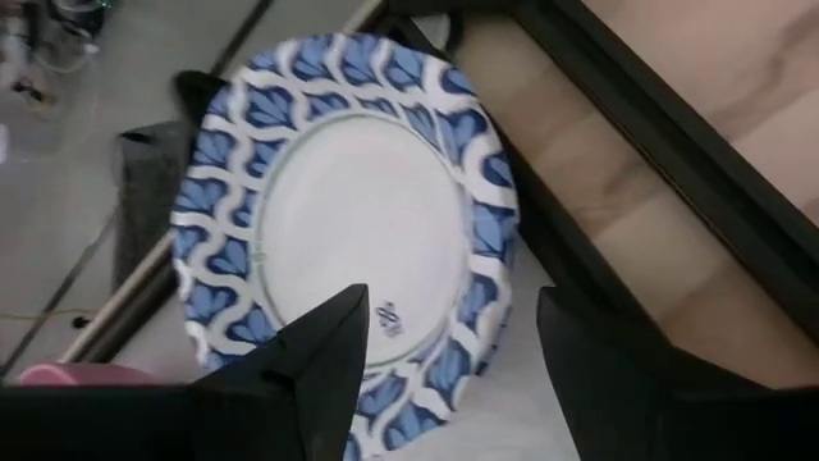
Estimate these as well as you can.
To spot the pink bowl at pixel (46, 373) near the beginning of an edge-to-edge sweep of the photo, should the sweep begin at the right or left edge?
left
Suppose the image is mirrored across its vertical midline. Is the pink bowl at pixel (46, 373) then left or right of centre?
right
